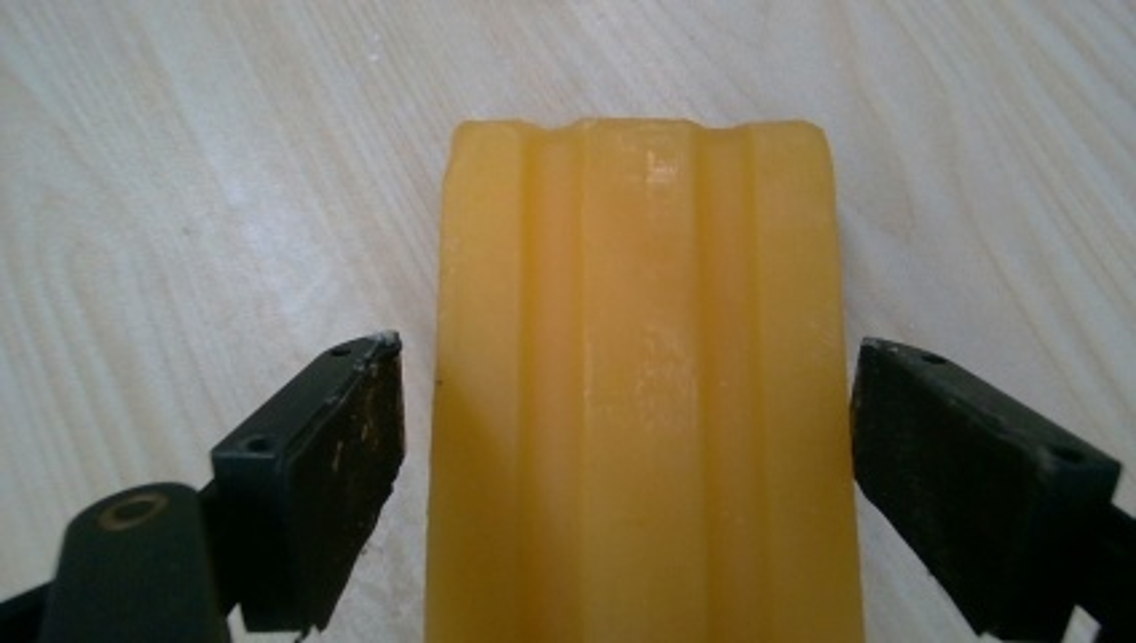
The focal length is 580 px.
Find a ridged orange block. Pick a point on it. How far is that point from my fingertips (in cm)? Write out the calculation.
Where the fingertips would meet: at (613, 355), depth ≈ 11.2 cm
Ridged orange block: at (644, 521), depth ≈ 9.8 cm
Forward = object depth - fingertip depth = 9.8 - 11.2 = -1.4 cm
Right of the fingertips ≈ 0.4 cm
Down from the fingertips ≈ 2.7 cm
Straight-line distance = sqrt(forward^2 + right^2 + down^2) = sqrt((-1.4)^2 + 0.4^2 + 2.7^2) = 3.1 cm
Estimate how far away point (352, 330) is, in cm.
13.3
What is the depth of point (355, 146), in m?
0.139
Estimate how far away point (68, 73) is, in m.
0.142
